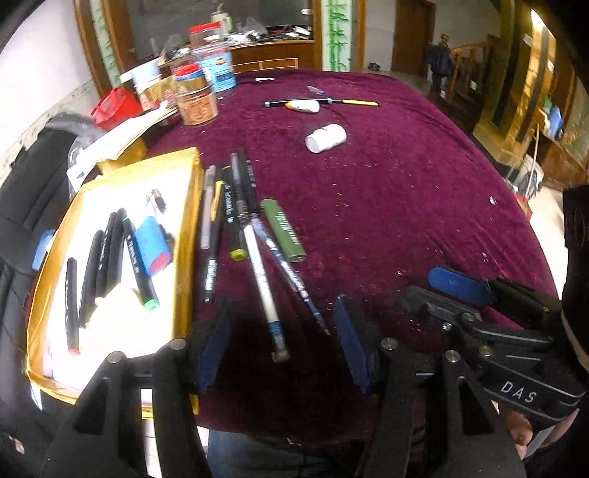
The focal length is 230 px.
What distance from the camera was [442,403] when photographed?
0.146ft

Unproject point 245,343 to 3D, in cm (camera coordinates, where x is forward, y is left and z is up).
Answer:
(16.9, 3.1, -8.2)

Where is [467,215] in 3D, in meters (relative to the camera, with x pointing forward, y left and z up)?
(0.235, -0.252, 0.036)

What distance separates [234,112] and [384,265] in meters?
0.43

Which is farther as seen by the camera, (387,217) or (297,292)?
(387,217)

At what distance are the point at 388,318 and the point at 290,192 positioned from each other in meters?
0.18

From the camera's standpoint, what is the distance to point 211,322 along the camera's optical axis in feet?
0.31

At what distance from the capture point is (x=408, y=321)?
17.1cm

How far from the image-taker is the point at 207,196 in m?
0.26

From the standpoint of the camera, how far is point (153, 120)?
339 mm

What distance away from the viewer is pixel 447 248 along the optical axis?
0.21m

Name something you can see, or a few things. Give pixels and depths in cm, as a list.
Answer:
- white bottle (326, 138): 29.2 cm
- gold-rimmed white tray (189, 206): 22.1 cm
- yellow-tipped pen (360, 103): 43.2 cm
- green tube (282, 229): 22.0 cm
- blue eraser-like block (152, 246): 19.7 cm
- white pen (262, 278): 19.6 cm

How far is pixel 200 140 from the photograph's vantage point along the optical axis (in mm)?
364

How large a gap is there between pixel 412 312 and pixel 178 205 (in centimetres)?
26.9

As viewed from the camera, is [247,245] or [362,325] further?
[247,245]

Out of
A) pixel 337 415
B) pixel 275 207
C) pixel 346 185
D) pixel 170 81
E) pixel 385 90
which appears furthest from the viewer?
pixel 385 90

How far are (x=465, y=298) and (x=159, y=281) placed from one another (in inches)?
10.45

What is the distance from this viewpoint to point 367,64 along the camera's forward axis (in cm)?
319.7
